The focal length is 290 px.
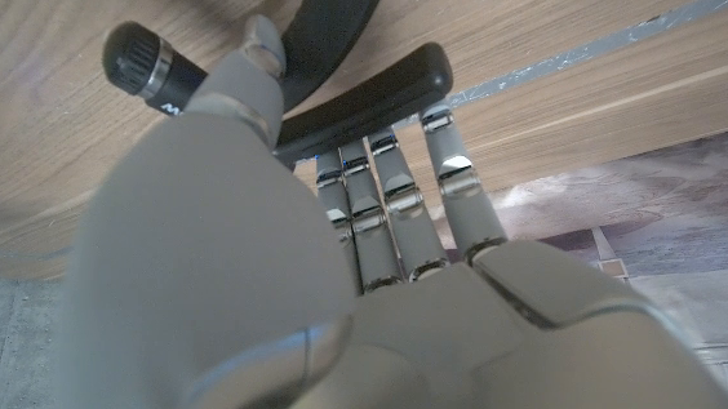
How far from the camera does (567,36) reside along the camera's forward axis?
208 mm

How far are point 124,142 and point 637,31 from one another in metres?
0.406

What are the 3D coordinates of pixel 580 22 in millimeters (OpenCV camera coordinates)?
(145, -111, 199)

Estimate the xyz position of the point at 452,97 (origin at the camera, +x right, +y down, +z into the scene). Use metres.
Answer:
(0.076, -0.084, 0.251)

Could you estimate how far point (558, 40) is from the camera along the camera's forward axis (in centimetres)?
21.0

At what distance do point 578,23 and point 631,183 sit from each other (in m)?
0.342

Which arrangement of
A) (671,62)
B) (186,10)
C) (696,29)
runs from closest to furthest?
(186,10), (696,29), (671,62)

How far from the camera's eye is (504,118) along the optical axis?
0.945 ft

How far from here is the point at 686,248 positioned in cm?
39.1

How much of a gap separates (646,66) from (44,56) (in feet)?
1.404

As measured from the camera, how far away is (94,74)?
0.602 ft

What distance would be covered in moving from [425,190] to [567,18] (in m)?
0.258

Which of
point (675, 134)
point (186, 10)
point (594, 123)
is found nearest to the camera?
point (186, 10)

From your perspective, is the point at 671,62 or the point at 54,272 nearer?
the point at 671,62

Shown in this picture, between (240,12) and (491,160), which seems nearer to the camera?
(240,12)

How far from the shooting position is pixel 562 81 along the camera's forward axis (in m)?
0.251

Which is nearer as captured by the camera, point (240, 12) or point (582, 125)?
point (240, 12)

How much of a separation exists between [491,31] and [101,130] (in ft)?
0.982

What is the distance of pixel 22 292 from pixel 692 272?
1.205 meters

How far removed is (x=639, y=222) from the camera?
0.417 meters

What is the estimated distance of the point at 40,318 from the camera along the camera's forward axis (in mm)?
618

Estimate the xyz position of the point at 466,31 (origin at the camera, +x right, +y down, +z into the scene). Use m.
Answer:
(0.067, -0.104, 0.194)

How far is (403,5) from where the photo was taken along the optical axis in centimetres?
17.3
